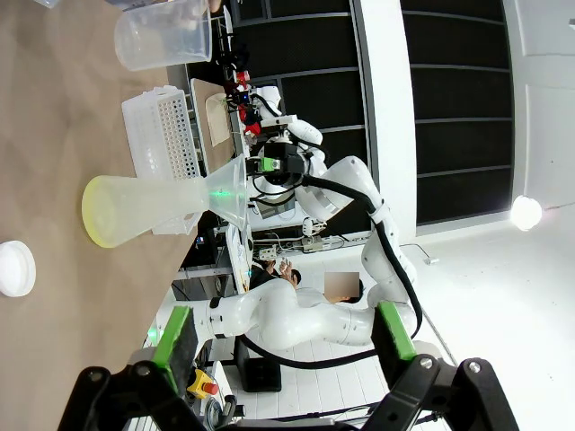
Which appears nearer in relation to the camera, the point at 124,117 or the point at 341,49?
the point at 124,117

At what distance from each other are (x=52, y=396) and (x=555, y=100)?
17.033 feet

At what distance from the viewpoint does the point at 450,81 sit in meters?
4.064

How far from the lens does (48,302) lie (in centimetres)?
27.5

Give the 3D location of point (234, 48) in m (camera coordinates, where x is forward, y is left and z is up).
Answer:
(3.967, 0.717, 2.365)

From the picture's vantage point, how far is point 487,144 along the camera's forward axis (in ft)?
14.663

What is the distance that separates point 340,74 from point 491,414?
478.0 centimetres

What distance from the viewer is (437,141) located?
448.1 centimetres

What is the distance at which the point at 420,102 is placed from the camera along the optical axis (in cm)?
423.0

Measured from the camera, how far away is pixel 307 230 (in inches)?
133.92

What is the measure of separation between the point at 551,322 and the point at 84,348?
13.631ft

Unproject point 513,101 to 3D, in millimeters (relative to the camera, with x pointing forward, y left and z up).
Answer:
(4128, -3701, 1947)

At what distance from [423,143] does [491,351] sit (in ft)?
10.177

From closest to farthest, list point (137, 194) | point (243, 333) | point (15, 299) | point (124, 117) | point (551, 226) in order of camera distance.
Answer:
point (15, 299) < point (137, 194) < point (124, 117) < point (243, 333) < point (551, 226)

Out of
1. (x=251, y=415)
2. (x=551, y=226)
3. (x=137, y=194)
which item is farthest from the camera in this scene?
(x=551, y=226)

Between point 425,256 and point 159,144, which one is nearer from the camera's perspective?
point 159,144

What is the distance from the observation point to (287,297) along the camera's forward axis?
854 millimetres

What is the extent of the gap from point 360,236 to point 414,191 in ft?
3.733

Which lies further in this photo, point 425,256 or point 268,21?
point 425,256

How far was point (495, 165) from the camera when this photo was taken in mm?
4621

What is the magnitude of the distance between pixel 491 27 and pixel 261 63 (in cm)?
363.2

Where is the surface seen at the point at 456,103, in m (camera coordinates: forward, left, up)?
(4.212, -2.565, 1.771)

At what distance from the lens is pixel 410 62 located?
3974mm
